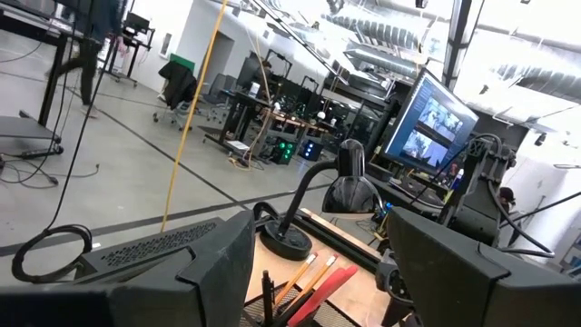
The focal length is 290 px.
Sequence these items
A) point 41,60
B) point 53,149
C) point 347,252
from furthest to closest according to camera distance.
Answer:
point 41,60 → point 53,149 → point 347,252

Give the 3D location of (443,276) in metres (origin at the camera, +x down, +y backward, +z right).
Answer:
(0.028, -0.073, 0.038)

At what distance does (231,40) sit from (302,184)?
5057mm

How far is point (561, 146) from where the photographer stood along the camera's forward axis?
4.110 meters

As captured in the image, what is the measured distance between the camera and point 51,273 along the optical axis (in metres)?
1.329

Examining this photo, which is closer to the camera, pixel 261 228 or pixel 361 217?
pixel 361 217

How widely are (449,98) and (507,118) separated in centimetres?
394.6

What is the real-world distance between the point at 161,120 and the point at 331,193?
14.833 feet

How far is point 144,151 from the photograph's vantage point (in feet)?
10.265

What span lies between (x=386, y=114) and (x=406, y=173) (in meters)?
0.315

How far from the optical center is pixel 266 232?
0.664 meters

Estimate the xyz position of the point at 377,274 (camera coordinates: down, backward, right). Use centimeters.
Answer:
(18.7, -50.5, 14.5)

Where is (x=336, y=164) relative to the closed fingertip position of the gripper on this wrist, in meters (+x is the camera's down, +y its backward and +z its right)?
(-0.022, -0.506, 0.081)

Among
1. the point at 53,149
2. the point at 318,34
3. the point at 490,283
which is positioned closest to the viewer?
the point at 490,283

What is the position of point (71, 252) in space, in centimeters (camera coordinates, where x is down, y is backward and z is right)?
(43.7, -148.3, -113.0)

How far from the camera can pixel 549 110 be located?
13.232ft

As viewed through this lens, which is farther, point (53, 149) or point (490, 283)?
point (53, 149)

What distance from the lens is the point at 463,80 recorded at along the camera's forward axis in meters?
4.067

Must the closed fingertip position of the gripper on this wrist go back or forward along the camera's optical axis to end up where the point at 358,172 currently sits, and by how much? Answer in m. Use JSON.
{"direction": "forward", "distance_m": 0.487}

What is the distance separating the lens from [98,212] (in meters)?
1.875

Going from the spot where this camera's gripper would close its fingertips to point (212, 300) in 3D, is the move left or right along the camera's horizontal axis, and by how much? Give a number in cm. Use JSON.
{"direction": "left", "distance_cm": 2.8}

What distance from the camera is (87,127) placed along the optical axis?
3087 millimetres

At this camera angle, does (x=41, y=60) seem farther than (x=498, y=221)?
Yes

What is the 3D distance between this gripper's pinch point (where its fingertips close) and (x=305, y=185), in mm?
585

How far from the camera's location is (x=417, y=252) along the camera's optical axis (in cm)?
8.5

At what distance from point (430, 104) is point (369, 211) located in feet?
3.221

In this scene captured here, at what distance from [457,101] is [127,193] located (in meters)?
2.284
